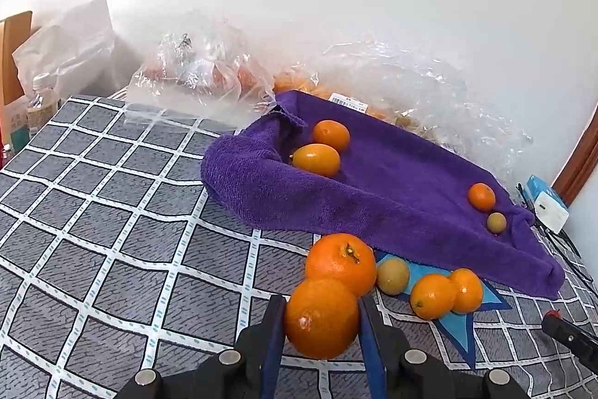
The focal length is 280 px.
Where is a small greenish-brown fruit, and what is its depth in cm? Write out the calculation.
Pixel: (392, 275)
Edges: (393, 257), (393, 296)
Apparent size = 296 - 257 = 39 px
Real size ~ 2.6 cm
Distance from the camera = focal length * real size / apparent size = 280 * 2.6 / 39 = 18.7 cm
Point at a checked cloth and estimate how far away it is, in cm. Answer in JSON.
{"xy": [95, 243], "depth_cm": 13.0}
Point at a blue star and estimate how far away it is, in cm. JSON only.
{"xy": [468, 325], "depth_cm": 18.8}
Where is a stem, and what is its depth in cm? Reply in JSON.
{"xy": [350, 251], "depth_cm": 15.4}
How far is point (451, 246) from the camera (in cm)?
21.3
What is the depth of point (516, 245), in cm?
29.9
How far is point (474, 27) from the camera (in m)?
0.373
